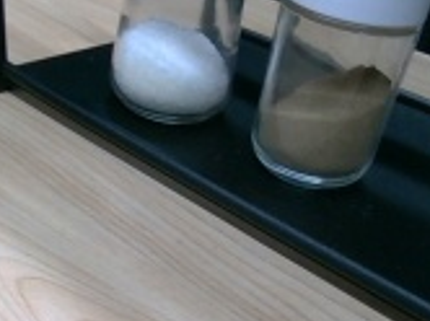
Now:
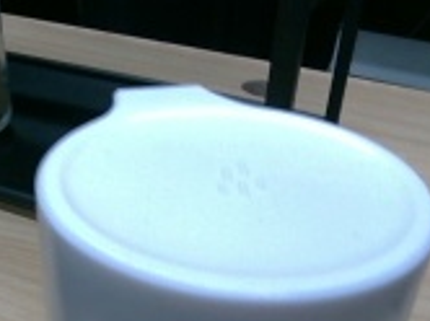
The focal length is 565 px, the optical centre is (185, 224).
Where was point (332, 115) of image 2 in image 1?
out of view
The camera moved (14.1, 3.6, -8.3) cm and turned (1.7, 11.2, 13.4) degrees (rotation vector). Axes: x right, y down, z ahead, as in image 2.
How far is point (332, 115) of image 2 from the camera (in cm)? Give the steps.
Same point in image 1: out of view, so can't triangulate
Depth by eye ≈ 41.0 cm
